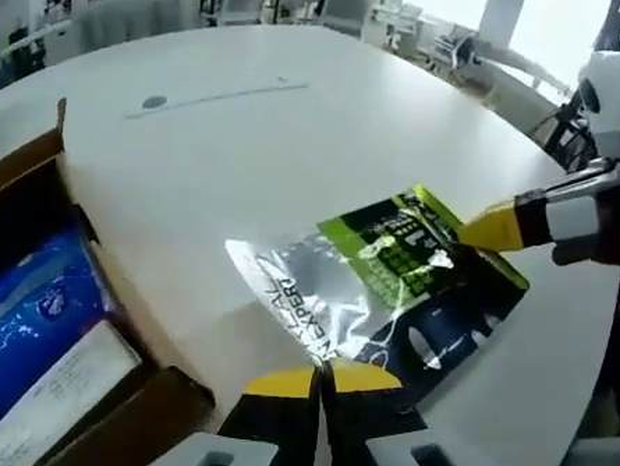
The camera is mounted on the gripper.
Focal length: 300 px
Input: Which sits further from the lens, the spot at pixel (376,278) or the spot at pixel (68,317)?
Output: the spot at pixel (376,278)
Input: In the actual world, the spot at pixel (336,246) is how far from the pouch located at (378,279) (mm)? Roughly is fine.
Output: 30 mm
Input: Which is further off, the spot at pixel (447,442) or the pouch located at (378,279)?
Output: the pouch located at (378,279)
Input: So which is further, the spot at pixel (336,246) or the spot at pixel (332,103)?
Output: the spot at pixel (332,103)
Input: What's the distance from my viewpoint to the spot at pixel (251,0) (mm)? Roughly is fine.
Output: 2090 mm
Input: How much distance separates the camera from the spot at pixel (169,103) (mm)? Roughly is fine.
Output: 350 mm
